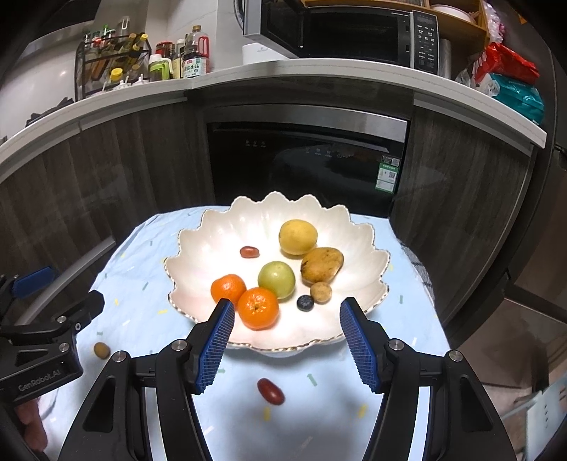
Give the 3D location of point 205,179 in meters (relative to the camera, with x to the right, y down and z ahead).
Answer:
(-0.293, -0.236, 0.726)

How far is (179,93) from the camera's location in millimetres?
494

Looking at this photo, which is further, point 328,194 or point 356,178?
point 328,194

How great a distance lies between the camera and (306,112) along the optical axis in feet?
1.455

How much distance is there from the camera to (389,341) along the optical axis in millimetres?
75

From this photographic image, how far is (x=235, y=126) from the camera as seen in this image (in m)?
0.557

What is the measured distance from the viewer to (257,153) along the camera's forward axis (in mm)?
578

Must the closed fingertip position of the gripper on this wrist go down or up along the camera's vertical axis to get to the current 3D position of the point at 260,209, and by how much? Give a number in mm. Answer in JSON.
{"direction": "up", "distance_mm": 99}

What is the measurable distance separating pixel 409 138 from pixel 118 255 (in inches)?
24.73

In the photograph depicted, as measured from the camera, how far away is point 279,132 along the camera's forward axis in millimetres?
508

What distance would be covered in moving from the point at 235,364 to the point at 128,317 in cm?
17.2

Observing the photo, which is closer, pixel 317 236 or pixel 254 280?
pixel 254 280

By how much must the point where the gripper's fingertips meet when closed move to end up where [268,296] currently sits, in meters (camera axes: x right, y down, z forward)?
(-0.020, 0.020, 0.106)

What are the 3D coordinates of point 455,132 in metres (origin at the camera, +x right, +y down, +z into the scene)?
(0.344, -0.229, 0.302)

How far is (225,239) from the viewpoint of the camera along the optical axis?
1.125ft

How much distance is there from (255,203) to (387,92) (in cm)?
35.7

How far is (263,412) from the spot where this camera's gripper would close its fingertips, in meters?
0.137

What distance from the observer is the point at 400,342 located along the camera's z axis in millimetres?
74

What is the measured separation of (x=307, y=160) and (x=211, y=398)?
52.1 cm

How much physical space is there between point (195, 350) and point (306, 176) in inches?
20.85

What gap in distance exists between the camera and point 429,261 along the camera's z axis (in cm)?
49.2

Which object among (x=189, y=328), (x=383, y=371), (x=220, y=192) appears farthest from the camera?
(x=220, y=192)

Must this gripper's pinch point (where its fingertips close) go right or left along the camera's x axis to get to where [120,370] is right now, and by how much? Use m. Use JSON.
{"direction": "left", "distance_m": 0.063}

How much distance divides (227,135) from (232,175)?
5.17 inches

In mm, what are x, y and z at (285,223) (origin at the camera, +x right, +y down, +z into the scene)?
(-1, -33, 326)

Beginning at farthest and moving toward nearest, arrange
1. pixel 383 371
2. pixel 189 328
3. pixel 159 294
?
pixel 159 294, pixel 189 328, pixel 383 371

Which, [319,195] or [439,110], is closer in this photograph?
[439,110]
